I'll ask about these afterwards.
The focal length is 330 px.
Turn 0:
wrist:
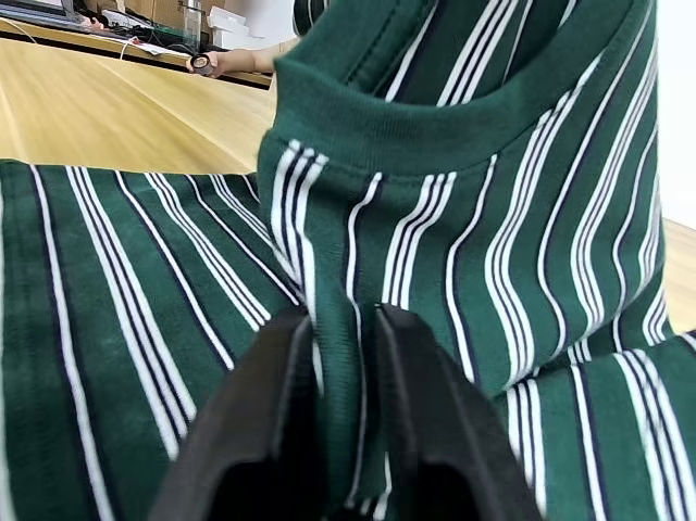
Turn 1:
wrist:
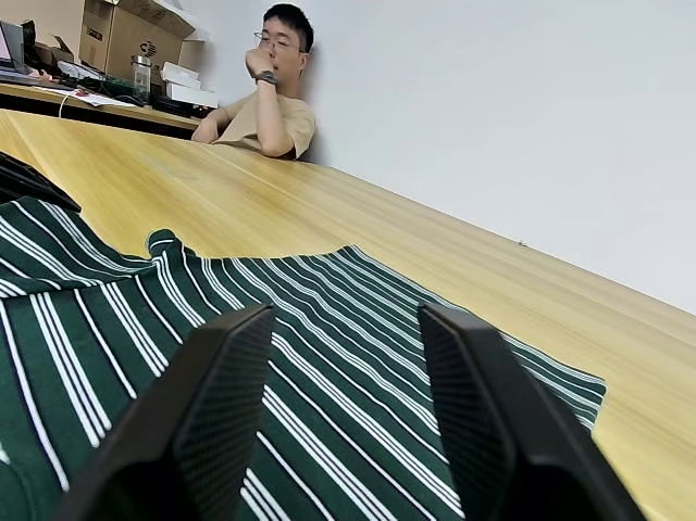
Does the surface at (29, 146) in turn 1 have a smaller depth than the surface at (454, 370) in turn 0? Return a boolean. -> false
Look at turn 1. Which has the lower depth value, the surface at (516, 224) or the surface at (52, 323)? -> the surface at (52, 323)
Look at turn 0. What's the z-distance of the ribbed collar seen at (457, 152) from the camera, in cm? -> 10.1 cm
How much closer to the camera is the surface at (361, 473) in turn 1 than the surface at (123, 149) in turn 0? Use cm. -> 9.4 cm
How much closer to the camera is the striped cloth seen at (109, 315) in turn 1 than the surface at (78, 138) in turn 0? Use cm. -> 5.1 cm
